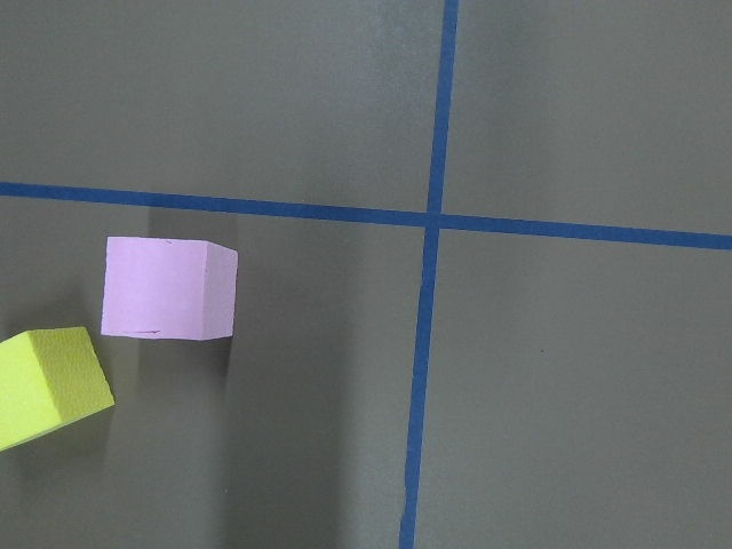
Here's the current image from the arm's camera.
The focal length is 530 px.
What's the distance to the light-pink block seen at 167,289 from the camera position? -> 12.4 inches
Which of these two is further from the camera: the yellow block seen at 46,383, the spot at 57,217? -> the spot at 57,217
Give me the range from the camera to the spot at 40,229. -> 15.2 inches
How far does the camera sit from the spot at 590,462? -> 14.1 inches
distance from the yellow block seen at 46,383 to the light-pink block seen at 167,289? -> 3.7 inches
distance the spot at 180,208 and the spot at 388,412 -> 8.2 inches
